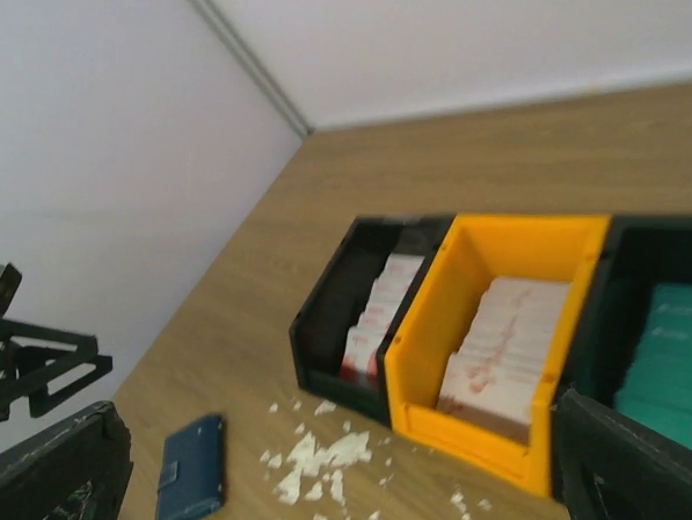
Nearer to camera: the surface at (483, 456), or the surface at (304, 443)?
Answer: The surface at (483, 456).
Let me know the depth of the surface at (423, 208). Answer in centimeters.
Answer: 54.8 cm.
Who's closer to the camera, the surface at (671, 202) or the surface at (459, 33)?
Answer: The surface at (671, 202).
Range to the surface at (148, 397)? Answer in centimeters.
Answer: 64.3 cm.
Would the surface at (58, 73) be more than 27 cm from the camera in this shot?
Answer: Yes.
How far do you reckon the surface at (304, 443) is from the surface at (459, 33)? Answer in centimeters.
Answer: 50.7 cm.
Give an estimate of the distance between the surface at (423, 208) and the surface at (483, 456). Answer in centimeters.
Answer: 31.7 cm.
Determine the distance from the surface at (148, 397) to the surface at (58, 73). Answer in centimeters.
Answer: 49.0 cm.
